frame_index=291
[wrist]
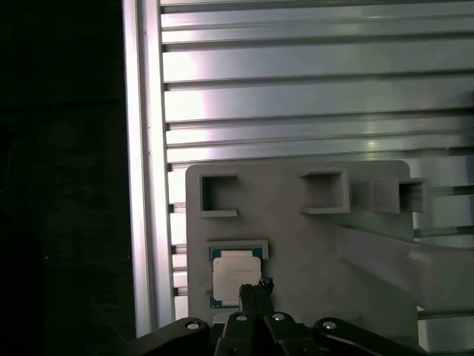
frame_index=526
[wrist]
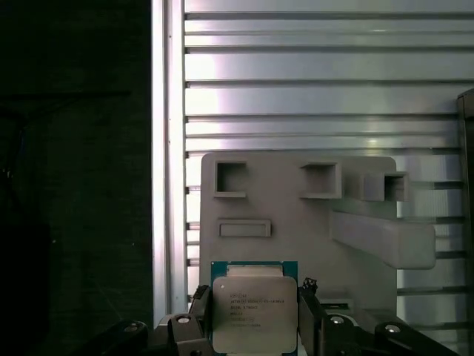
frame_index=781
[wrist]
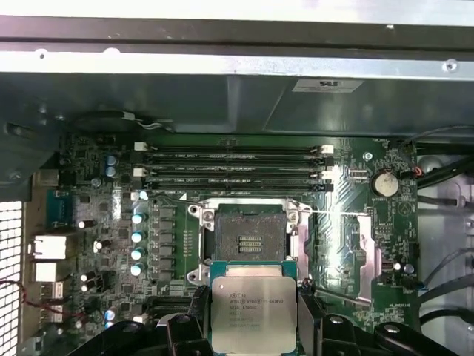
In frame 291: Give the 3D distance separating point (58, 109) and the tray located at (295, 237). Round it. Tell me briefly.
Around 113 centimeters, point to point.
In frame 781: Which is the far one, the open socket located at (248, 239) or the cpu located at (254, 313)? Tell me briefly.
The open socket is deeper.
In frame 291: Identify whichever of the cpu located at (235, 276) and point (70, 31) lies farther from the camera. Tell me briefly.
The farther one is point (70, 31).
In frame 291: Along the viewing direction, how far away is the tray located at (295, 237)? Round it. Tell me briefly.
The camera is 28 centimeters from the tray located at (295, 237).
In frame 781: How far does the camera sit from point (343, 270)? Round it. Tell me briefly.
That's 25 centimeters.
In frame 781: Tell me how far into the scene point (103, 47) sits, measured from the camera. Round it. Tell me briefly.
Looks like 10 centimeters.
